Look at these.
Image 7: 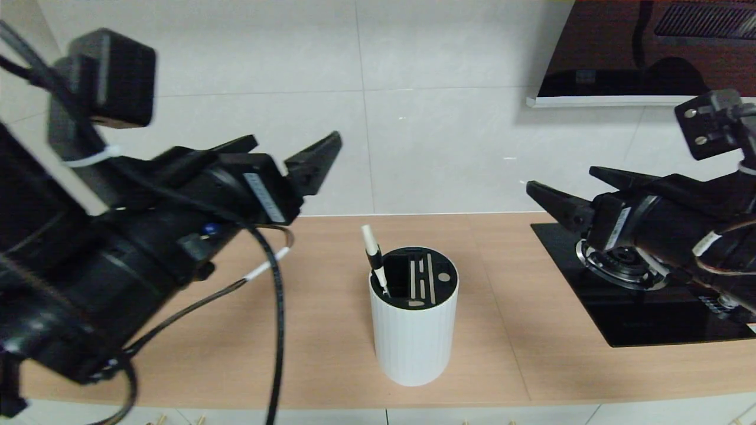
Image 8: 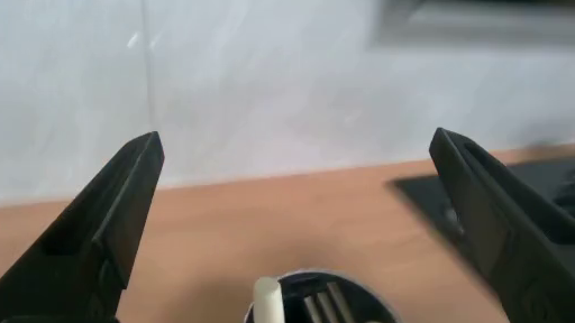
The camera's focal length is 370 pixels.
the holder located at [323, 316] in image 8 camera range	13.7 in
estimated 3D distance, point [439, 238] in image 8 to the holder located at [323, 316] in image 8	19.4 in
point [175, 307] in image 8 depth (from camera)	21.2 in
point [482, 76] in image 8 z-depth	35.0 in
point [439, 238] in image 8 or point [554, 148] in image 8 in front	Point [439, 238] in image 8
